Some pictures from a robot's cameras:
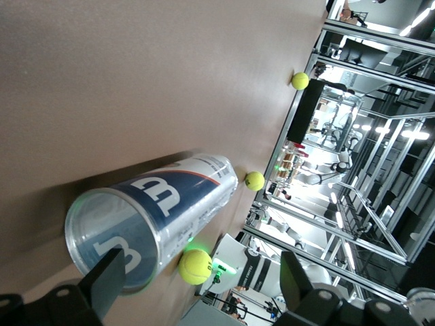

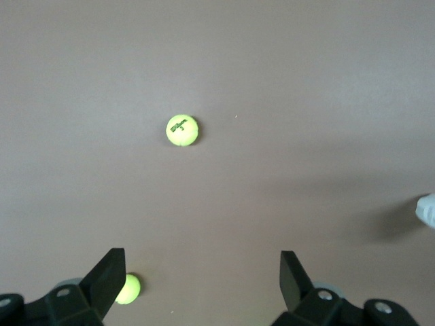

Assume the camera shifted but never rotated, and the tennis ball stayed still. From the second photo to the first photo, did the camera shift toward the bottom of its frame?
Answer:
No
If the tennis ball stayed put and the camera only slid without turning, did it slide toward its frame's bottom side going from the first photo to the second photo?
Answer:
Yes
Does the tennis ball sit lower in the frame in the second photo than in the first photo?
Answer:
No
